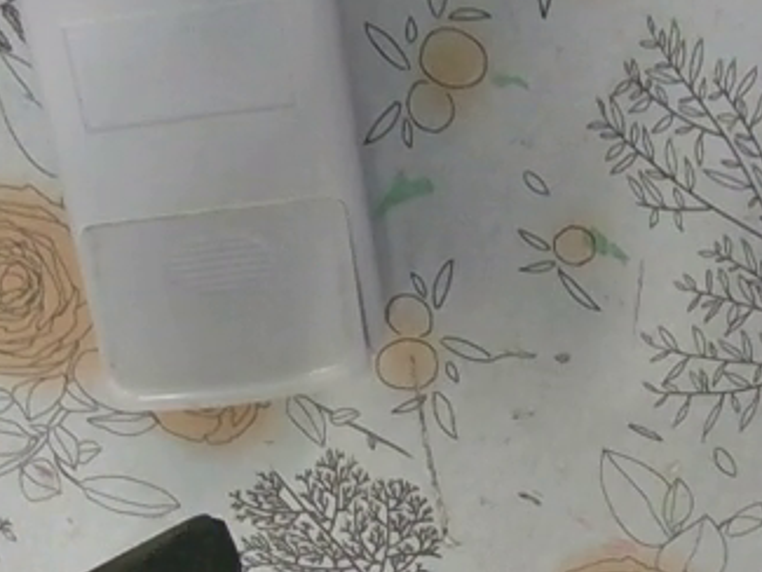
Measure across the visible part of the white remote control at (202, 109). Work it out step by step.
Real span ≈ 5.2 cm
Edges: (55, 131), (347, 88)
Apparent span = √((347 - 55)² + (131 - 88)²) = 295 px
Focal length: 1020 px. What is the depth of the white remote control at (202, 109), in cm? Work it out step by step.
Depth = focal length · real span / apparent span = 1020 · 5.2 / 295 = 18.0 cm
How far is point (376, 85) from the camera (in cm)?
19.5
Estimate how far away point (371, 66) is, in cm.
19.4
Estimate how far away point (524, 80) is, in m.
0.20
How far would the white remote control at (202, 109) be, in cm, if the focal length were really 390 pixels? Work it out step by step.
Depth = focal length · real span / apparent span = 390 · 5.2 / 295 = 6.9 cm
